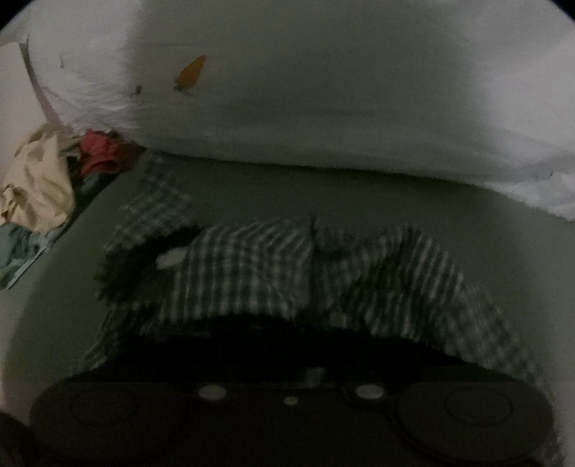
Operator: What's the distance from my viewpoint to the spot at x=501, y=107?
Robot: 16.2 cm
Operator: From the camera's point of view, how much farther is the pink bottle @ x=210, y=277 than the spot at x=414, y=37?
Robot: not found
Operator: I need to know if the red garment is closer than 30 cm to the camera. (Y/N)
Robot: N
Operator: Find the distance between the spot at x=175, y=105 and the camera.
Robot: 28.5 cm
